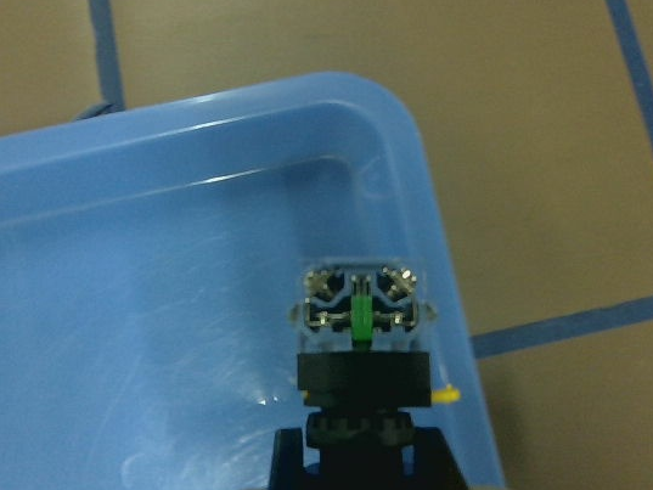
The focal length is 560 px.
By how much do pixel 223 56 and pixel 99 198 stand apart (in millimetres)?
87

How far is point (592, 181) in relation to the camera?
0.263 meters

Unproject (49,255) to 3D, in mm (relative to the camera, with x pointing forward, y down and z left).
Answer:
(236, 5, 118)

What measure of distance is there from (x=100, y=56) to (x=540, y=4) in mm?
211

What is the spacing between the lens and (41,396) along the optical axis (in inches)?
8.91

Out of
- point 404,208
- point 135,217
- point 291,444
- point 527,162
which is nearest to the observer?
point 291,444

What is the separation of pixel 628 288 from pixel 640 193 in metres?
0.045

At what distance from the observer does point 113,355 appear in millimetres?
230

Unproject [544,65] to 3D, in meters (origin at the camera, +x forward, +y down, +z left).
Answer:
(0.272, -0.086, -0.104)

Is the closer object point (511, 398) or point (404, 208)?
point (404, 208)

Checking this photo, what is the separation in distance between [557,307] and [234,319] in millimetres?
143

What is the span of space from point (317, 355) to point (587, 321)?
163mm

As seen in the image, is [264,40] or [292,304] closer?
[292,304]

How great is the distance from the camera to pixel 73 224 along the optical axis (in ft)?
0.783

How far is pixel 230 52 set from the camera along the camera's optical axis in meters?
0.263

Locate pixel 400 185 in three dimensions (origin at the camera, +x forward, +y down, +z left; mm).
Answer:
(220, -23, -29)

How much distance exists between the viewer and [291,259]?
0.793 ft

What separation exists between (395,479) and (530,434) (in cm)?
13.5

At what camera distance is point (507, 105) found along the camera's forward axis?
0.267 meters

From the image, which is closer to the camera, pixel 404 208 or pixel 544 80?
pixel 404 208

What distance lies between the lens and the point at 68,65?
25.7 centimetres

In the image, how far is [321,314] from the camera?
14.2cm

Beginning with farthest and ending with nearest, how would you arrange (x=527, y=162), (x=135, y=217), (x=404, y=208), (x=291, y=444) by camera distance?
(x=527, y=162) → (x=135, y=217) → (x=404, y=208) → (x=291, y=444)
